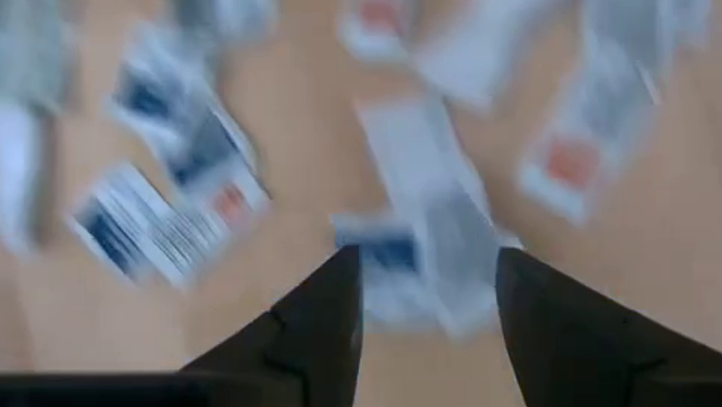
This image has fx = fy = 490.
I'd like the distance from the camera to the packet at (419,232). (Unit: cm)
Estimated at 19.4 centimeters.

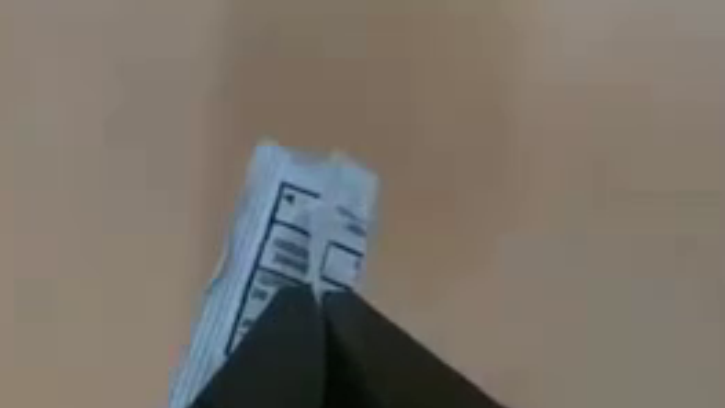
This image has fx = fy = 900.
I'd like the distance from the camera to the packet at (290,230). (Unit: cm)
Estimated at 11.6 centimeters.

